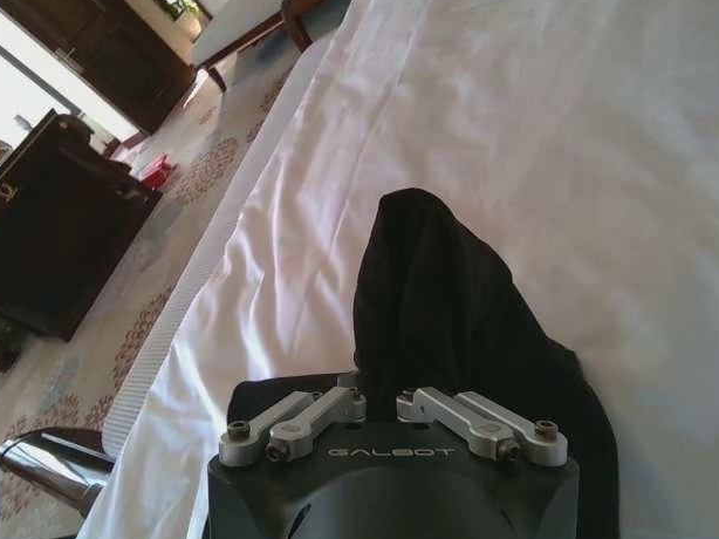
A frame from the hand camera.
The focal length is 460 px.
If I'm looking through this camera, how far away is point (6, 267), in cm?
252.8 centimetres or so.
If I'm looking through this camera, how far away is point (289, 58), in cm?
316.3 centimetres or so.
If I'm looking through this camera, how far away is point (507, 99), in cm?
51.5 centimetres or so.
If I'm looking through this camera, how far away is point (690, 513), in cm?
24.3 centimetres or so.
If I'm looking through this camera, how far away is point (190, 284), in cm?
112.0 centimetres or so.
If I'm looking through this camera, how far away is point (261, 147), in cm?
135.4 centimetres or so.
